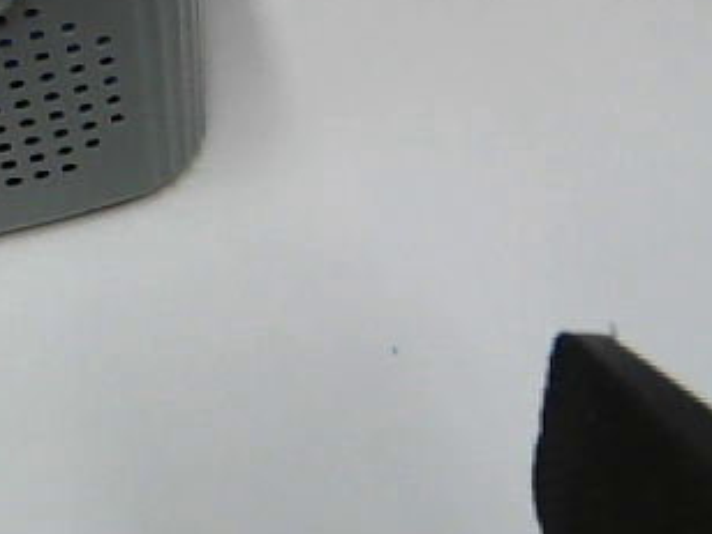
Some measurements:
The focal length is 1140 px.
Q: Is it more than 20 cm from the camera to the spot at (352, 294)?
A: Yep.
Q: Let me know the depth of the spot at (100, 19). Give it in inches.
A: 13.6 in.
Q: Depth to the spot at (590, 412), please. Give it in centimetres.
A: 11.3 cm.
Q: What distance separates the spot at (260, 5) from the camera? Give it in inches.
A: 20.0 in.
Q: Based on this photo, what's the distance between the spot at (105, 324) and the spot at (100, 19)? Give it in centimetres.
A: 12.0 cm.
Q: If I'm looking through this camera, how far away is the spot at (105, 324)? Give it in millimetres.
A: 413 mm.
